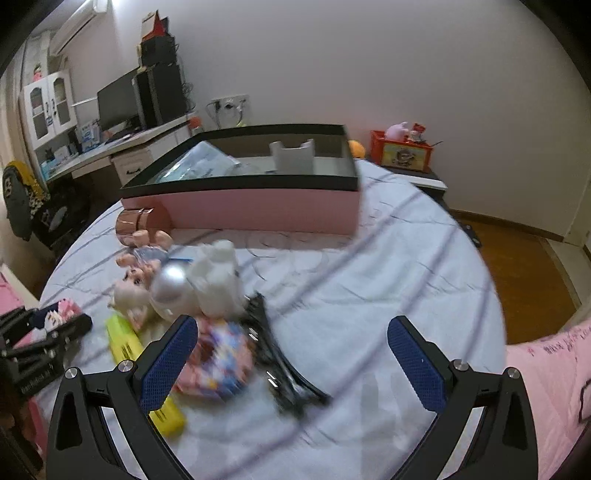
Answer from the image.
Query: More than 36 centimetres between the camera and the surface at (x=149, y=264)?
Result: No
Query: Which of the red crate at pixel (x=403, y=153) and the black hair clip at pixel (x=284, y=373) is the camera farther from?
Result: The red crate
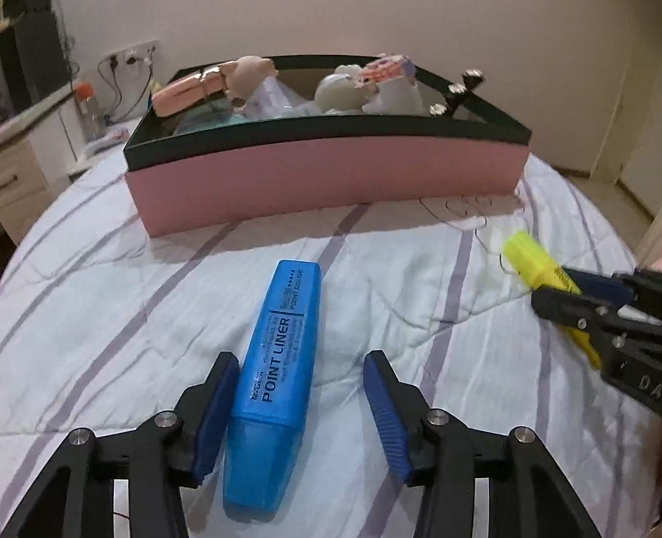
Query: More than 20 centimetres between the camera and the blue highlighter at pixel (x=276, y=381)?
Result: No
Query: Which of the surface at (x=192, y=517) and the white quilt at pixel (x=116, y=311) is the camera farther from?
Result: The white quilt at pixel (x=116, y=311)
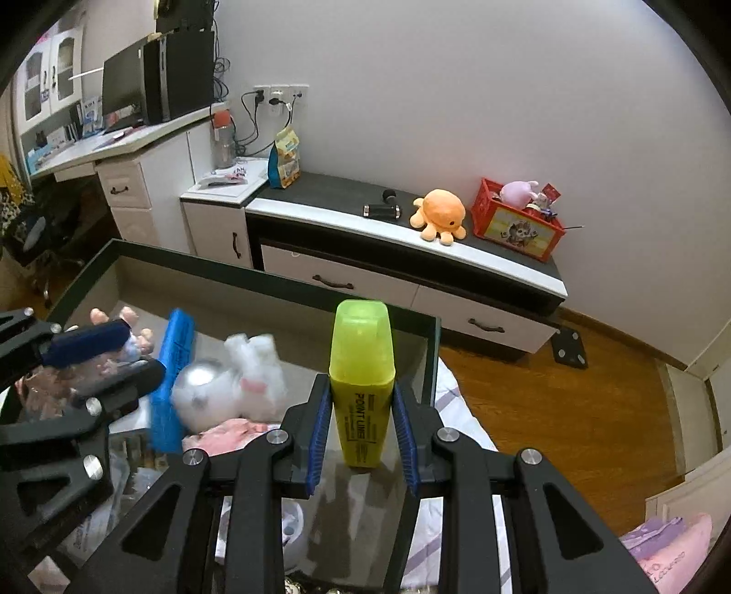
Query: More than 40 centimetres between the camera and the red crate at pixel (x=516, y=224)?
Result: Yes
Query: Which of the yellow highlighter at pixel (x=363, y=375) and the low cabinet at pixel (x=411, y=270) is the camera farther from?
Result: The low cabinet
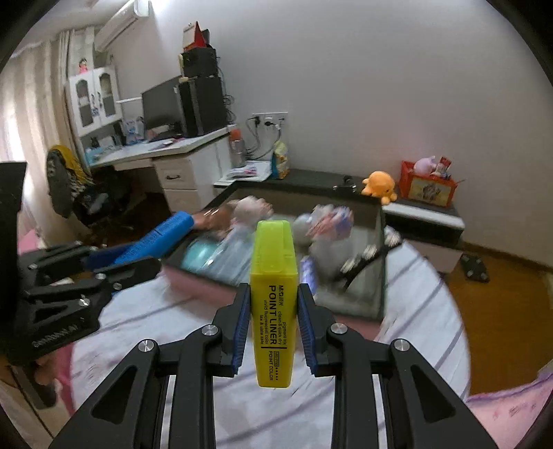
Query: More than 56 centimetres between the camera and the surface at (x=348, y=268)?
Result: No
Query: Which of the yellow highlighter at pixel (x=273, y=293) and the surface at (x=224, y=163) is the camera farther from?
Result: The surface at (x=224, y=163)
